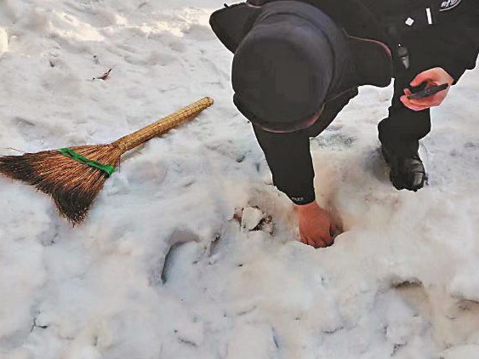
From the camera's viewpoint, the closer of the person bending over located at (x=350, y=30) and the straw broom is the person bending over.
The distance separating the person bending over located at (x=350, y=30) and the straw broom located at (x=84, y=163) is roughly 1.18 m.
